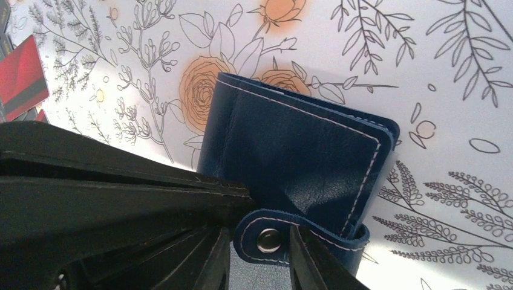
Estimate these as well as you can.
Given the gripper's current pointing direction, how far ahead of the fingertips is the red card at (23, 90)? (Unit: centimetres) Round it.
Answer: 16 centimetres
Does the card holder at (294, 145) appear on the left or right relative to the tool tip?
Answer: right
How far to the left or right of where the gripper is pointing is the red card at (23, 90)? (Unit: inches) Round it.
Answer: left by 9 inches
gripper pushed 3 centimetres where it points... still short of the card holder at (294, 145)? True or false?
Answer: false
